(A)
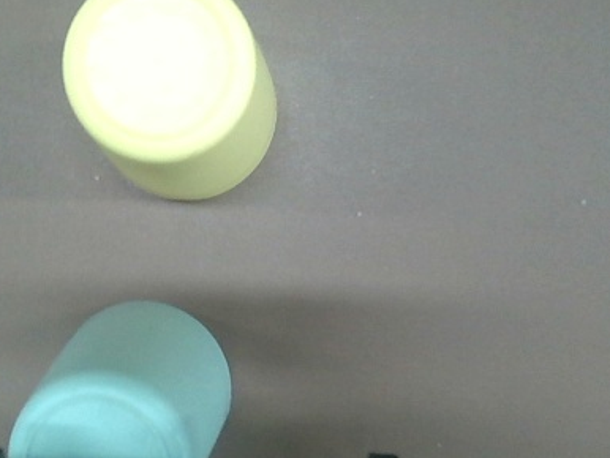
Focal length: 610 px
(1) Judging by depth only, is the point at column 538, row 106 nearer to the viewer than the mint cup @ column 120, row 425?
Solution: no
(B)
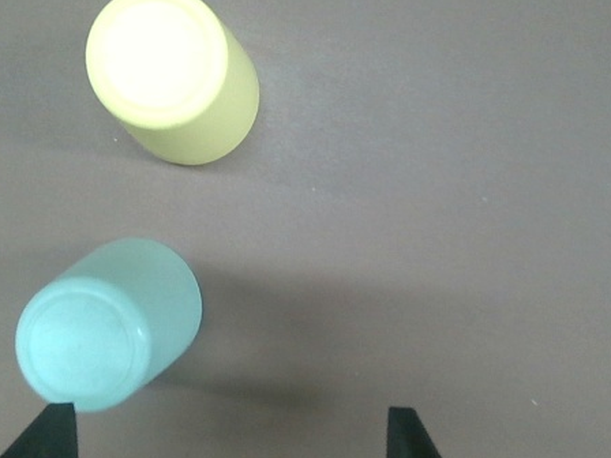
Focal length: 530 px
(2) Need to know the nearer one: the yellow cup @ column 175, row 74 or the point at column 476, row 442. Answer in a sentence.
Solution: When the yellow cup @ column 175, row 74 and the point at column 476, row 442 are compared by distance to the camera, the closer is the yellow cup @ column 175, row 74.
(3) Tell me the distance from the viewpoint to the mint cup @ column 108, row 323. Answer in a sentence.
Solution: The mint cup @ column 108, row 323 sits 0.201 meters from the camera.
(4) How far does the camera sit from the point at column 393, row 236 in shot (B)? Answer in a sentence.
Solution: The point at column 393, row 236 in shot (B) is at a depth of 0.291 meters.
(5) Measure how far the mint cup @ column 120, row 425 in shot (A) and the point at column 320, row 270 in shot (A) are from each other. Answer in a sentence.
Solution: The distance of the mint cup @ column 120, row 425 in shot (A) from the point at column 320, row 270 in shot (A) is about 0.115 meters.
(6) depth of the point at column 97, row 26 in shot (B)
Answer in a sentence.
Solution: The picture puts the point at column 97, row 26 in shot (B) at a depth of 0.197 meters.
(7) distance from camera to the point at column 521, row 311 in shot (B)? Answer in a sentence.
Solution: The picture puts the point at column 521, row 311 in shot (B) at a depth of 0.298 meters.
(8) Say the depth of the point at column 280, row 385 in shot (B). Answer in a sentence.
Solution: The depth of the point at column 280, row 385 in shot (B) is 0.293 meters.
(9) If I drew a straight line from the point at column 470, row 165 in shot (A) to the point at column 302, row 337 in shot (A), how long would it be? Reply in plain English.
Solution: Straight-line distance, the point at column 470, row 165 in shot (A) to the point at column 302, row 337 in shot (A): 0.100 meters.
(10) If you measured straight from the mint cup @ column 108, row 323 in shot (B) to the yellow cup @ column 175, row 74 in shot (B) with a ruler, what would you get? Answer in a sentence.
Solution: The distance separating the mint cup @ column 108, row 323 in shot (B) and the yellow cup @ column 175, row 74 in shot (B) is roughly 0.100 meters.
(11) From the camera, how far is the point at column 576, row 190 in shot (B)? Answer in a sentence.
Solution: From where the picture was taken, the point at column 576, row 190 in shot (B) is about 0.295 meters away.
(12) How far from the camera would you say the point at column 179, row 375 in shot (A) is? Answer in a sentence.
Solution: In camera coordinates, the point at column 179, row 375 in shot (A) has a depth of 0.197 meters.
